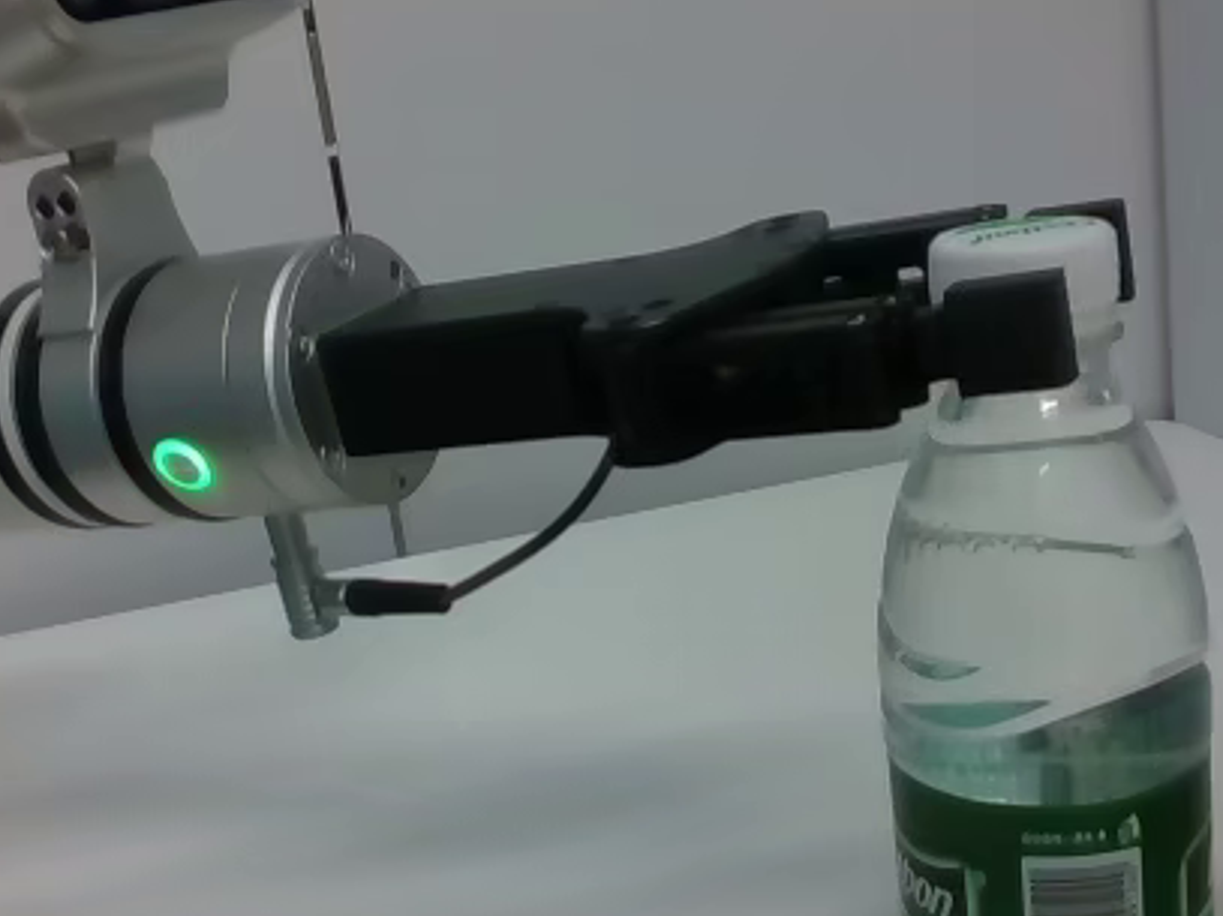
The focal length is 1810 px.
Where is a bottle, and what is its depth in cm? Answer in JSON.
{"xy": [1041, 614], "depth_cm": 31.5}
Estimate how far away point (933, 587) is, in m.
0.323
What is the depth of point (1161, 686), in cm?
32.0
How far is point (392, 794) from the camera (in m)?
0.546
